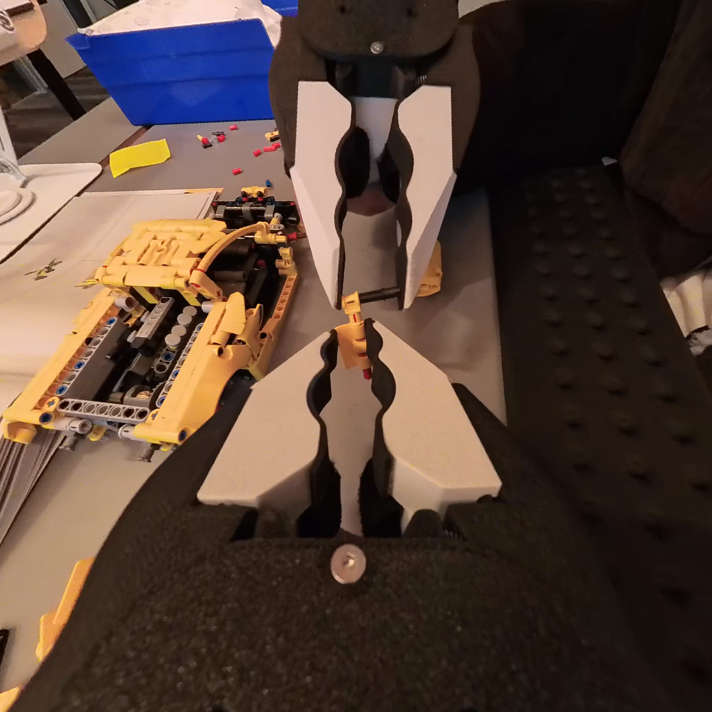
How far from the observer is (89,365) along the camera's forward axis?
0.576ft

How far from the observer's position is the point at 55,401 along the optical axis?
6.35 inches

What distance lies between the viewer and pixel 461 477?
68 mm

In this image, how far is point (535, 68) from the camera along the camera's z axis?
0.712 feet

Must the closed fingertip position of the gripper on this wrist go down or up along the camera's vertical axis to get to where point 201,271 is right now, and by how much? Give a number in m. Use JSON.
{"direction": "up", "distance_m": 0.035}

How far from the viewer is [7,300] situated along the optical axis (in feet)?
0.789

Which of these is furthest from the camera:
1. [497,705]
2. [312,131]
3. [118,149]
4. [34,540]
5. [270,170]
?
[118,149]

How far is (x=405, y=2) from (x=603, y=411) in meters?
0.215

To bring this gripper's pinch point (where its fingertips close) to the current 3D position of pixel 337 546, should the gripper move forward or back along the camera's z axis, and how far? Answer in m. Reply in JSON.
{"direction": "back", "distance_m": 0.101}

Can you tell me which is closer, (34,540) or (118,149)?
(34,540)

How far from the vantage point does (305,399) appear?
9.0 centimetres

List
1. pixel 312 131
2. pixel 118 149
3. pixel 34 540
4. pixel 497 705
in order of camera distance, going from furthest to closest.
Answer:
pixel 118 149, pixel 34 540, pixel 312 131, pixel 497 705

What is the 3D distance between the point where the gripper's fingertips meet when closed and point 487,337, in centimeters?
10.6

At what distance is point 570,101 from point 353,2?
0.197 meters

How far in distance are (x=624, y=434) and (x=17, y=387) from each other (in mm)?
341

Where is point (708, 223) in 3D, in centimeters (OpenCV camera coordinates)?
(22.5, -8.5, 19.1)

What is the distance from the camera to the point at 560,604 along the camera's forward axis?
0.045 metres

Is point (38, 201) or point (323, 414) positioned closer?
point (323, 414)

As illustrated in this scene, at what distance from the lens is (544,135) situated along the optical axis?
24.8 centimetres

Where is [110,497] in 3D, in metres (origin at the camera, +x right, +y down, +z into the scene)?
(-0.144, 0.083, 0.175)

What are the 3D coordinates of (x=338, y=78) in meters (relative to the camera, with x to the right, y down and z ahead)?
(-0.008, -0.128, 0.137)

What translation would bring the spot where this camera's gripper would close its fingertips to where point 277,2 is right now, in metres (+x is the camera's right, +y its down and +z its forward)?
(-0.123, -0.541, 0.317)

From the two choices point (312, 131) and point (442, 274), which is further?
point (442, 274)

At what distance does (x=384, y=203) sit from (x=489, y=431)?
0.184m

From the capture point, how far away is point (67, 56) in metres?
2.933

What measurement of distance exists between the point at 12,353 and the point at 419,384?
0.286 meters

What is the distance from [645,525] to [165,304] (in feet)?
0.891
